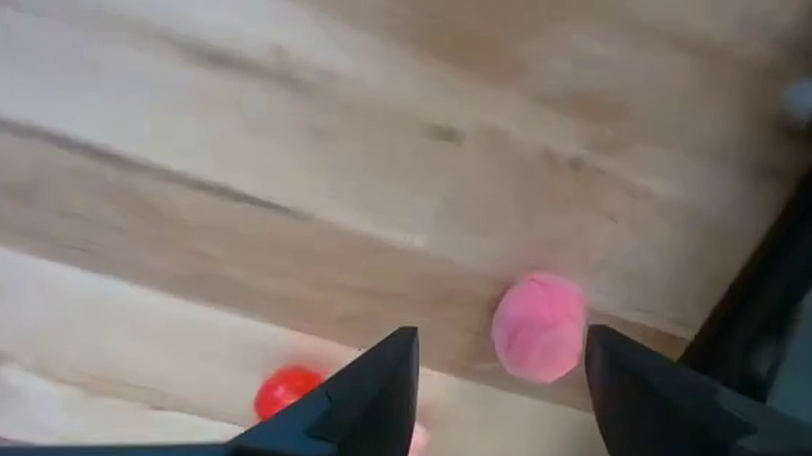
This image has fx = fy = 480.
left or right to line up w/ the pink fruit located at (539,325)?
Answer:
Right
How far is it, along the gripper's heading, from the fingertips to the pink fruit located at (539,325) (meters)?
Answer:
0.042 m
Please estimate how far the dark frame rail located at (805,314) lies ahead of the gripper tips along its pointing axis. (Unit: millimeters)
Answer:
27 mm
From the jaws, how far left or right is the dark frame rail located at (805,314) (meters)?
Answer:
0.088 m right
